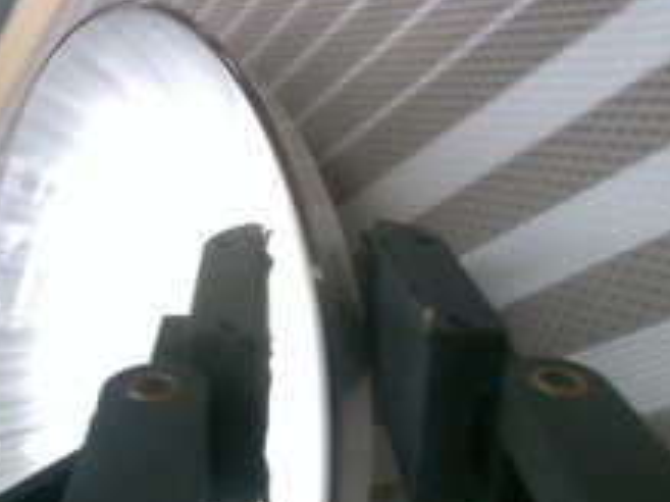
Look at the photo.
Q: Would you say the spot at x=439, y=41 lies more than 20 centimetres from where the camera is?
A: No
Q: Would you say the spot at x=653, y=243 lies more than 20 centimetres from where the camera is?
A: No
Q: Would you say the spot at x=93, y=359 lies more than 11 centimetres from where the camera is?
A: Yes
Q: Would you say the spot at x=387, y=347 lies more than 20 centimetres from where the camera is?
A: No
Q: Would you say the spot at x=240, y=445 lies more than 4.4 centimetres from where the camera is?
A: Yes
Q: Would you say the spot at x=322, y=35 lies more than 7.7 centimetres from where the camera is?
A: Yes
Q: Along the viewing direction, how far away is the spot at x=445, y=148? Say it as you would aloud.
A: Thirteen centimetres
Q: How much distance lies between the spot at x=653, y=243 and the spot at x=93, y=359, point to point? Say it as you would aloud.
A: Seventeen centimetres
